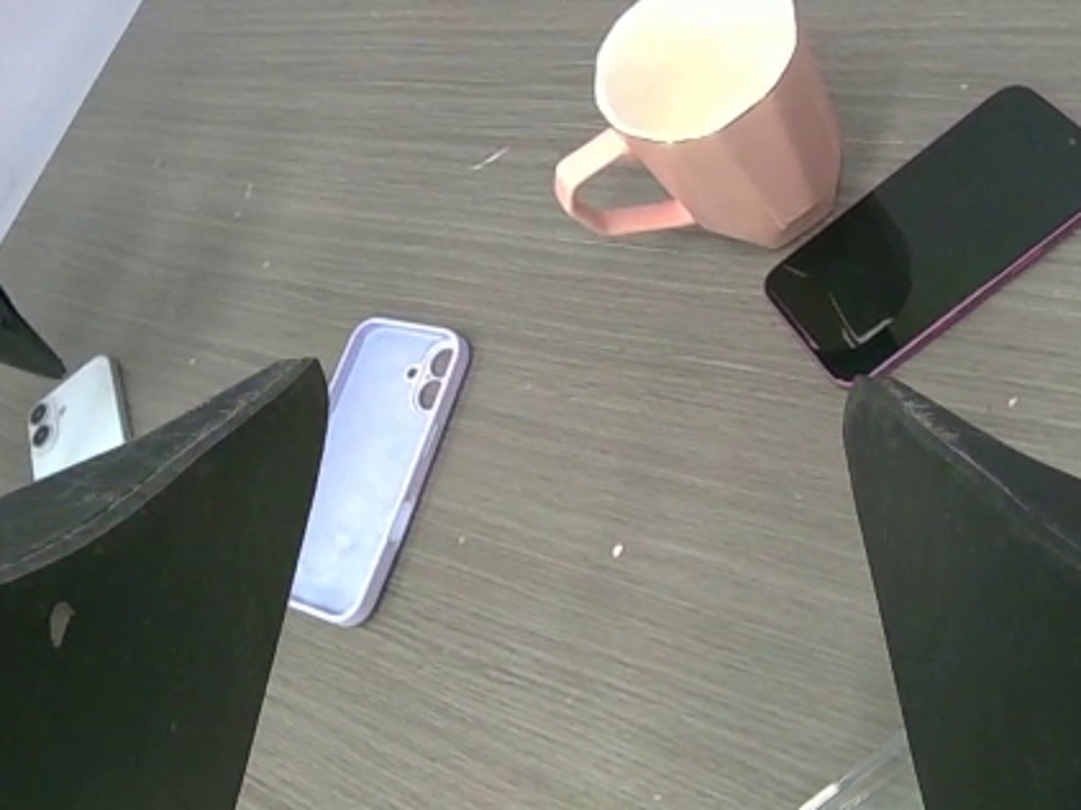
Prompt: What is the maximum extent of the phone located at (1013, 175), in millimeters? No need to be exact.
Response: close to 142 mm

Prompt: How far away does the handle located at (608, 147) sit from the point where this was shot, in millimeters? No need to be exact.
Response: Its depth is about 400 mm.

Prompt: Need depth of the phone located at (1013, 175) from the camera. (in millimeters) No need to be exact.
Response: Depth: 416 mm.

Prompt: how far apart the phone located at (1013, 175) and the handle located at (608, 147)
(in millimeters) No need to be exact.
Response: Roughly 170 mm in a straight line.

